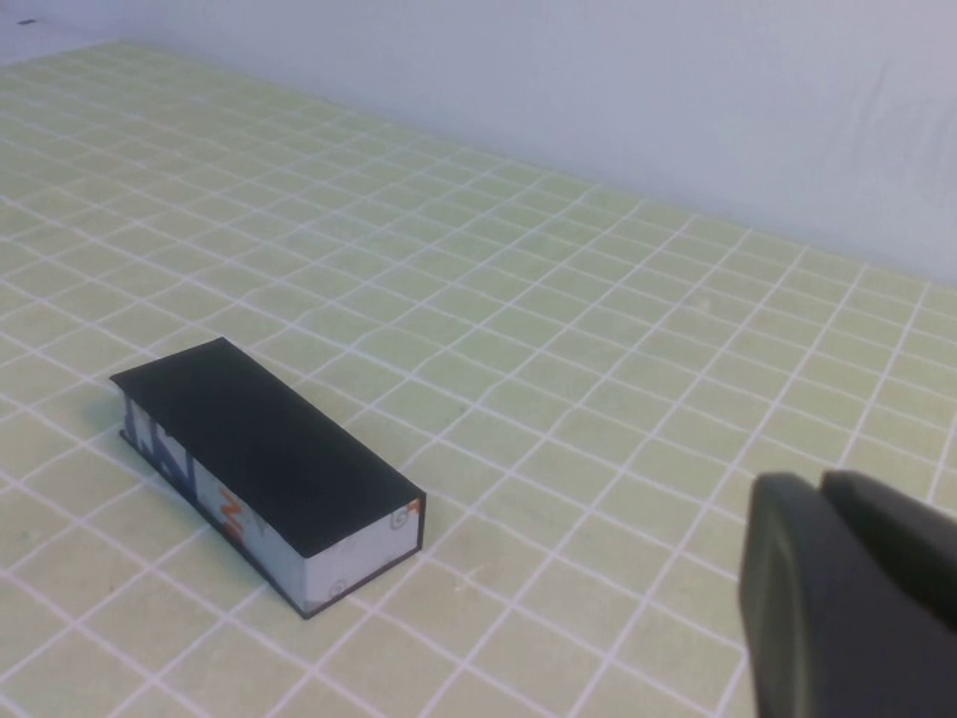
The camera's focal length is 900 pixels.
the case grasp width: 73 mm.
the case distance from viewpoint: 419 mm.
